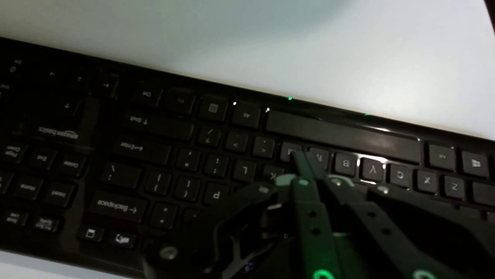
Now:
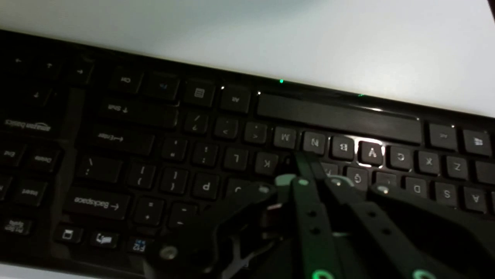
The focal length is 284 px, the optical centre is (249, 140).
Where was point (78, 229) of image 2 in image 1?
[100, 229]
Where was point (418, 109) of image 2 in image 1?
[419, 129]
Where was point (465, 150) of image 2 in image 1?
[462, 171]
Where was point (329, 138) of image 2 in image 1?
[332, 154]
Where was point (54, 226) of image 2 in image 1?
[78, 225]
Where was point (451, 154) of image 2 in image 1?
[449, 174]
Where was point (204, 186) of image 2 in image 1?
[214, 195]
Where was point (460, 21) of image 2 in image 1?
[463, 46]
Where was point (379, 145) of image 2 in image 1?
[381, 163]
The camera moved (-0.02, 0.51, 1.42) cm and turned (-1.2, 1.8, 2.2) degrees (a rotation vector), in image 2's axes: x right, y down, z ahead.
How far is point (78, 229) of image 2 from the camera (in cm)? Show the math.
Same point in image 1: (100, 229)
Lens distortion: small
With the camera's turn undone = (100, 229) rotated by (1.2, -1.8, -2.2) degrees = (93, 230)
Shift in x = 93 - 78 = 15 px
Pixels from centre = 93 - 249 = -156 px
Depth = (focal length * move right - pixels from centre * move ahead) / shift = (284 * (-0.02) - (-156) * 1.42) / 15 = (-5.68 - (-221.52)) / 15 = 215.84 / 15 = 14.4 cm
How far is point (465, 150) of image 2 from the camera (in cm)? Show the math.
Same point in image 1: (462, 171)
Lens distortion: small
With the camera's turn undone = (462, 171) rotated by (1.2, -1.8, -2.2) degrees = (449, 157)
Shift in x = 449 - 465 = -16 px
Pixels from centre = 449 - 249 = 200 px
Depth = (focal length * move right - pixels from centre * move ahead) / shift = (284 * (-0.02) - 200 * 1.42) / (-16) = (-5.68 - 284) / (-16) = -289.68 / (-16) = 18.1 cm
